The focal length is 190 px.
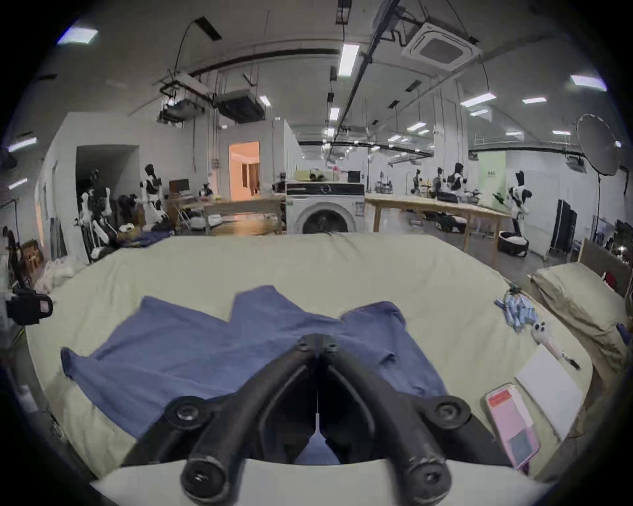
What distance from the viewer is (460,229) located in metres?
3.251

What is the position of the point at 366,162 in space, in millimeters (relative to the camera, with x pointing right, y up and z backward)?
(2086, 3737, -7018)

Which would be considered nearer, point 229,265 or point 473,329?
point 473,329

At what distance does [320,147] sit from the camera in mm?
7331

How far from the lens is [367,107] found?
6.934m

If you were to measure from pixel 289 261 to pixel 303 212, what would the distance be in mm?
780

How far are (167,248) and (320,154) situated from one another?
26.275 ft

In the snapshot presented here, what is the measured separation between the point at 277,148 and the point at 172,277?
20.230ft

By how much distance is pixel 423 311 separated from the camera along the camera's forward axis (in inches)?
14.60

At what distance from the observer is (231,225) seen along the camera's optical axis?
1949mm

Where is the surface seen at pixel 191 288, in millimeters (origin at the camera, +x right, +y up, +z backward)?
(-360, -103, -456)

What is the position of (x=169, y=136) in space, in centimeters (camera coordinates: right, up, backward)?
(-430.6, 342.3, -365.6)

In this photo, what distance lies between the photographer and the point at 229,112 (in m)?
3.961

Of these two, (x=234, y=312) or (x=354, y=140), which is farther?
(x=354, y=140)

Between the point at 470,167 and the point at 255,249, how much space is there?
728.3cm

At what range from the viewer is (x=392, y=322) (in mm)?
323

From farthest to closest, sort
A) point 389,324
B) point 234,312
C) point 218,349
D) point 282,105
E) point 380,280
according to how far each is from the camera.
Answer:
1. point 282,105
2. point 380,280
3. point 234,312
4. point 389,324
5. point 218,349

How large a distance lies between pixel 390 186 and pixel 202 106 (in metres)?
7.438

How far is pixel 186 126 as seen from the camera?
4.226 m

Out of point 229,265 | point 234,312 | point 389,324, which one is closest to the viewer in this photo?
point 389,324

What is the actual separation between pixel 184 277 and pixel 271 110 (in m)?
9.407

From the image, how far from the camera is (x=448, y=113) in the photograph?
160.04 inches

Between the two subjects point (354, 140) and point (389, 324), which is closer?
point (389, 324)
